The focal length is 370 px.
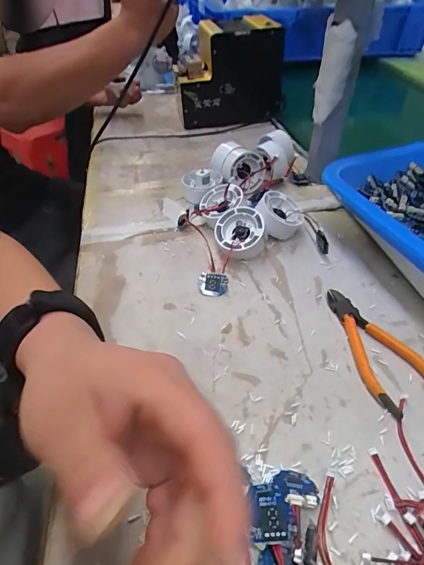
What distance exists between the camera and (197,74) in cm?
68.5

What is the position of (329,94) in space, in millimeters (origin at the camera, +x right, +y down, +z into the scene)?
(140, -225, 441)

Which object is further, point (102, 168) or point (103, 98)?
point (103, 98)

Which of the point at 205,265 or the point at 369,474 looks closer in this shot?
the point at 369,474

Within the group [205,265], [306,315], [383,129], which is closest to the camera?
[306,315]

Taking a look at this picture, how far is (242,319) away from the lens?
34.2cm

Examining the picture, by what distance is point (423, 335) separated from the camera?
0.319 meters

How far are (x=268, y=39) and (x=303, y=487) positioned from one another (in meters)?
0.703

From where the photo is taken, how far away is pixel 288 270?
393mm

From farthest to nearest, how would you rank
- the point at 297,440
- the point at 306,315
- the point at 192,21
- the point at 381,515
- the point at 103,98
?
1. the point at 192,21
2. the point at 103,98
3. the point at 306,315
4. the point at 297,440
5. the point at 381,515

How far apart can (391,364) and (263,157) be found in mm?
320

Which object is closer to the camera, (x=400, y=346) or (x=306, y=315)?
(x=400, y=346)

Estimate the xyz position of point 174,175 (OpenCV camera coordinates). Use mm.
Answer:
(-58, -164, 566)

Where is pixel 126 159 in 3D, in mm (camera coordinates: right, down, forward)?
(-140, -202, 603)

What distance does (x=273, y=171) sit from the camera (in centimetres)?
50.5

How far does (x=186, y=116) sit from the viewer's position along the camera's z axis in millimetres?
692

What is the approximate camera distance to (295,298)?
1.184 ft

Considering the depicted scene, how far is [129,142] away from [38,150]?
4.152 feet

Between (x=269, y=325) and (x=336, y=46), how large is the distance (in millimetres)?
333

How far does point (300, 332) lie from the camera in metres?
0.327

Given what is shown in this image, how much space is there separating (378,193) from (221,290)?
0.671ft

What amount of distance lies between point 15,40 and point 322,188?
1.088 metres

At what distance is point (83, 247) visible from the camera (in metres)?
0.421
